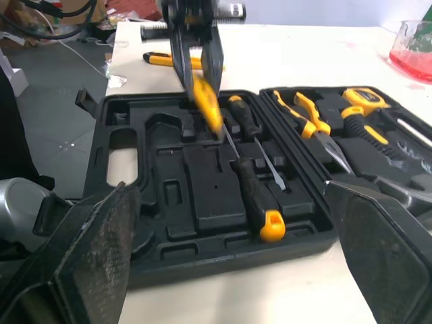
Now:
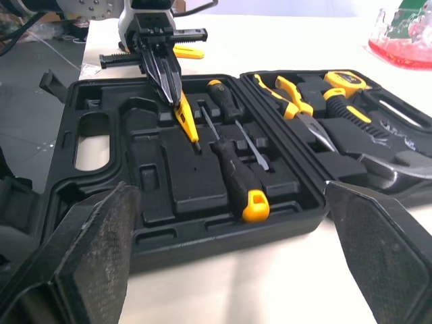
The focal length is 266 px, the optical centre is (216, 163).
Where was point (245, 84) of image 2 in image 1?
[264, 100]
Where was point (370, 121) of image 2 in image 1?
[387, 142]
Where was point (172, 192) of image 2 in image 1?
[194, 208]
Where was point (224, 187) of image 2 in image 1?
[243, 206]
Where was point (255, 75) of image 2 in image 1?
[274, 92]
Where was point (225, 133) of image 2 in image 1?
[245, 151]
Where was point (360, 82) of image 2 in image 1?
[379, 100]
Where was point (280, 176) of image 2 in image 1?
[296, 196]
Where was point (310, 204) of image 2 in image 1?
[325, 226]
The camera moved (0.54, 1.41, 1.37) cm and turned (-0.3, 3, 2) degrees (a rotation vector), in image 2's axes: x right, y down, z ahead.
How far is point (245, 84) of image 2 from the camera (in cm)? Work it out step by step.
Same point in image 1: (264, 100)
Lens distortion: small
Without the rotation = (264, 100) rotated by (0.3, -3, -2) degrees = (248, 98)
Disparity in y = 98 − 84 = 14 px
Pixels from centre = 98 − 163 = -65 px
Depth = (focal length × move down − pixels from centre × move ahead) ÷ disparity = (266 × 1.41 − (-65) × 1.37) ÷ 14 = (375.06 − (-89.05)) ÷ 14 = 464.11 ÷ 14 = 33.2 cm
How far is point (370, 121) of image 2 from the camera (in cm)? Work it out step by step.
Same point in image 1: (387, 142)
Lens distortion: small
Without the rotation = (387, 142) rotated by (0.3, -3, -2) degrees = (367, 136)
Disparity in y = 136 − 121 = 15 px
Pixels from centre = 136 − 163 = -27 px
Depth = (focal length × move down − pixels from centre × move ahead) ÷ disparity = (266 × 1.41 − (-27) × 1.37) ÷ 15 = (375.06 − (-36.99)) ÷ 15 = 412.05 ÷ 15 = 27.5 cm
